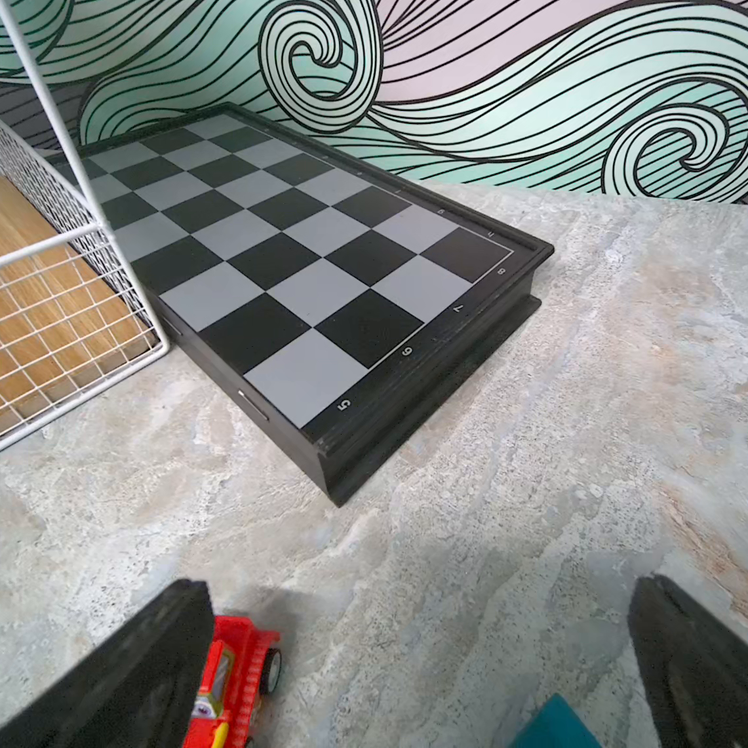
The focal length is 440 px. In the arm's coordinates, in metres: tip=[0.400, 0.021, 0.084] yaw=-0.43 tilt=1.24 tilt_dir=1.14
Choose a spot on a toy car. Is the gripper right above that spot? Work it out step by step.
Toy car: pixel (245, 659)
Where the gripper would land: (408, 689)
Error right in the picture: about -0.056 m
Error up in the picture: about 0.004 m
Picture right, in the arm's axes = (cos(yaw), sin(yaw)) = (cos(-0.43), sin(-0.43)) = (0.909, -0.417)
Picture up, in the arm's axes = (-sin(yaw), cos(yaw)) = (0.417, 0.909)
Move = error right * picture right + error up * picture up = -0.056 * (0.909, -0.417) + 0.004 * (0.417, 0.909) = (-0.049, 0.027) m
Goal = tip + move = (0.400, 0.021) + (-0.049, 0.027) = (0.351, 0.048) m
Length of the move = sqrt((-0.049)^2 + 0.027^2) = 0.056 m
Lined up (within 0.02 m)? 0.056 >= 0.02, so no
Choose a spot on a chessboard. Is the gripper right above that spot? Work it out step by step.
Chessboard: pixel (328, 284)
Where the gripper would land: (408, 689)
Error right in the picture: about -0.047 m
Error up in the picture: about 0.172 m
Picture right, in the arm's axes = (cos(yaw), sin(yaw)) = (cos(-0.43), sin(-0.43)) = (0.909, -0.417)
Picture up, in the arm's axes = (-sin(yaw), cos(yaw)) = (0.417, 0.909)
Move = error right * picture right + error up * picture up = -0.047 * (0.909, -0.417) + 0.172 * (0.417, 0.909) = (0.029, 0.176) m
Goal = tip + move = (0.400, 0.021) + (0.029, 0.176) = (0.429, 0.197) m
Length of the move = sqrt(0.029^2 + 0.176^2) = 0.178 m
Lined up (within 0.02 m)? 0.178 >= 0.02, so no
